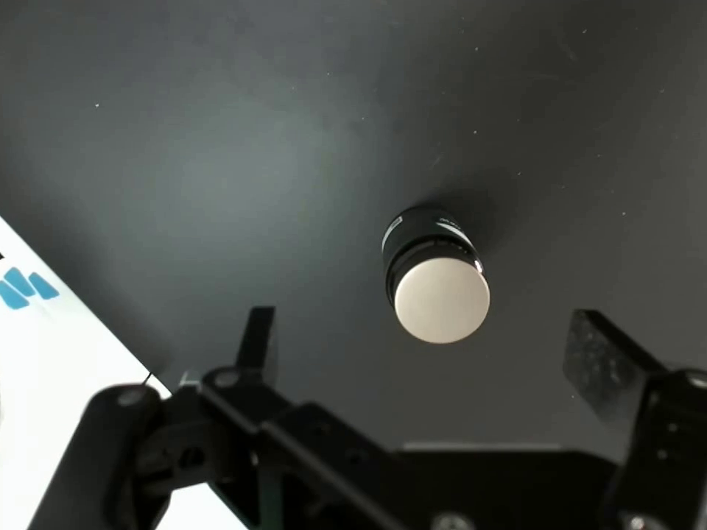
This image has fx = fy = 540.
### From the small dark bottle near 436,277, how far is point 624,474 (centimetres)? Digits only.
23.0

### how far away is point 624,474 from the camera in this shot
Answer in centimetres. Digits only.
8.2

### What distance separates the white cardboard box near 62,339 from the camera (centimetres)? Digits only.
42.0

